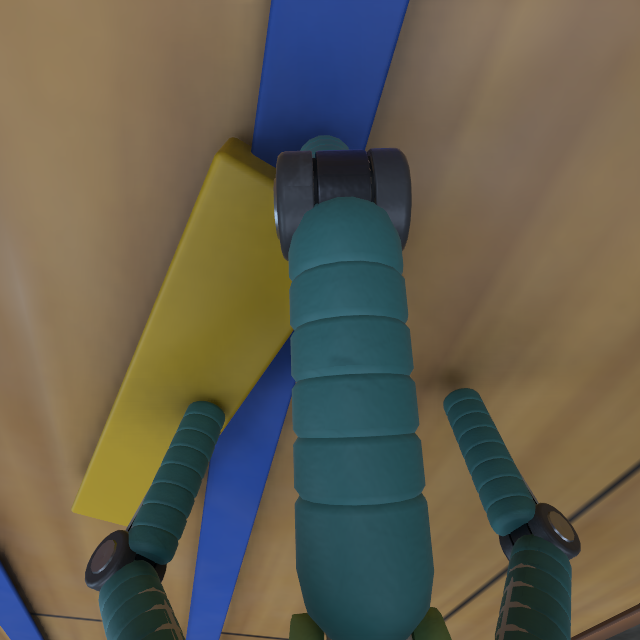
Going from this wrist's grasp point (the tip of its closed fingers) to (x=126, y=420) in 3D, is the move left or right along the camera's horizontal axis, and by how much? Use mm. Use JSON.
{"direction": "left", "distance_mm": 74}

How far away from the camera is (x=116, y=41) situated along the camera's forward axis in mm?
92

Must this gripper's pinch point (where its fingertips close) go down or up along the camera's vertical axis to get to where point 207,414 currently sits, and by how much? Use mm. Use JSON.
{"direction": "down", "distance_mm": 24}

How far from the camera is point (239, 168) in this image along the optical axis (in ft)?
0.299

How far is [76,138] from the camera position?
0.104 m

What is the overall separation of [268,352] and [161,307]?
0.034 metres

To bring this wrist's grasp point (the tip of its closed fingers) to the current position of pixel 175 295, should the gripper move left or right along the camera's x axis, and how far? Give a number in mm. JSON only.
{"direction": "left", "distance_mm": 44}

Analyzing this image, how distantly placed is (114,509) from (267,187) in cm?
17.3

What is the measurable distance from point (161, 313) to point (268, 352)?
34 millimetres

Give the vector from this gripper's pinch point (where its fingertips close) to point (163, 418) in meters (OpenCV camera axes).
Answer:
(-0.060, 0.028, 0.014)

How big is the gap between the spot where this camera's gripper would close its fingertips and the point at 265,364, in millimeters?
21

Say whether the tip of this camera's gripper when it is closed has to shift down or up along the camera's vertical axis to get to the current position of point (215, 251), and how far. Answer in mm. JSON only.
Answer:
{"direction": "up", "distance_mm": 26}

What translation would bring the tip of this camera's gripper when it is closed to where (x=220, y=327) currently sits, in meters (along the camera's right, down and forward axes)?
(-0.032, -0.006, -0.012)

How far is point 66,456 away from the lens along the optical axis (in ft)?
0.626

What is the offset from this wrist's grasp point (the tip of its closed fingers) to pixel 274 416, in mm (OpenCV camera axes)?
(-21, 31, 29)

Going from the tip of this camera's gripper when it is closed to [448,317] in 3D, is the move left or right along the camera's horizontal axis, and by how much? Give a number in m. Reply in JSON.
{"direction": "right", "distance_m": 0.042}

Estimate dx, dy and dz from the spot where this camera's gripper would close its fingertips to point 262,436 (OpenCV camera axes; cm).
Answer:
(-2.7, 4.1, 3.7)

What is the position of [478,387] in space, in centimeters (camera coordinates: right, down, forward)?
(6.3, 2.7, 15.7)

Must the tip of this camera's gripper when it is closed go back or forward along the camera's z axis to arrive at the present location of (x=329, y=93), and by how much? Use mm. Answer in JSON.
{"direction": "back", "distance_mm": 40}

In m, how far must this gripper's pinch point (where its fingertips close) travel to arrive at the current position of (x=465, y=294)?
0.049
